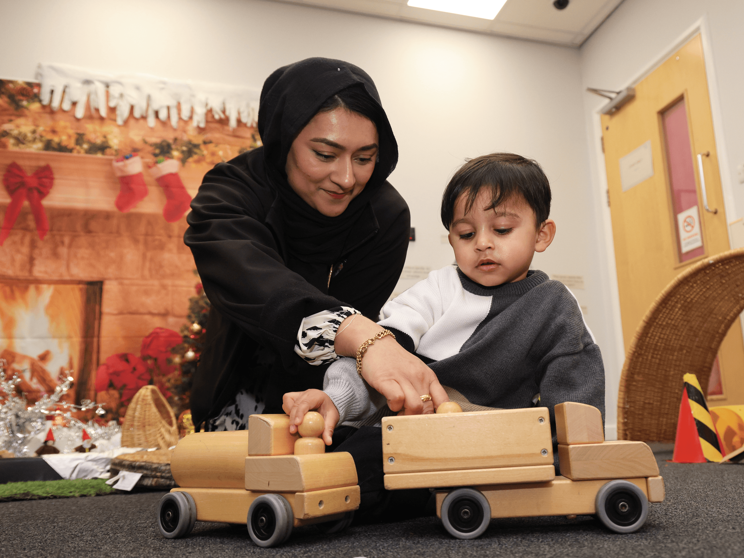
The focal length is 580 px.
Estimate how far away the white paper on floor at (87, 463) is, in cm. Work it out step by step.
Opposite edges: (43, 459), (145, 449)
Real size ~ 35.6 cm
Size in the image = sqrt((145 - 43)**2 + (459 - 449)**2) = 102 px
Distance = focal length * real size / size in the image = 580 * 35.6 / 102 = 202.4 cm
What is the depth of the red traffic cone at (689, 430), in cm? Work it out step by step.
Opposite edges: (684, 388), (705, 462)
Real size ~ 23.9 cm
Size in the image = sqrt((705 - 684)**2 + (462 - 388)**2) = 77 px
Distance = focal length * real size / size in the image = 580 * 23.9 / 77 = 180.0 cm
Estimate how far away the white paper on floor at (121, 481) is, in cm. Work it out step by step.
Opposite edges: (105, 482), (142, 474)
Real size ~ 10.8 cm
Size in the image = sqrt((142 - 105)**2 + (482 - 474)**2) = 38 px
Distance = focal length * real size / size in the image = 580 * 10.8 / 38 = 164.8 cm
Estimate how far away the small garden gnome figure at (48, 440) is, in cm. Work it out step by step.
Opposite edges: (50, 427), (50, 454)
Real size ~ 12.0 cm
Size in the image = 454 - 427 = 27 px
Distance = focal length * real size / size in the image = 580 * 12.0 / 27 = 257.8 cm
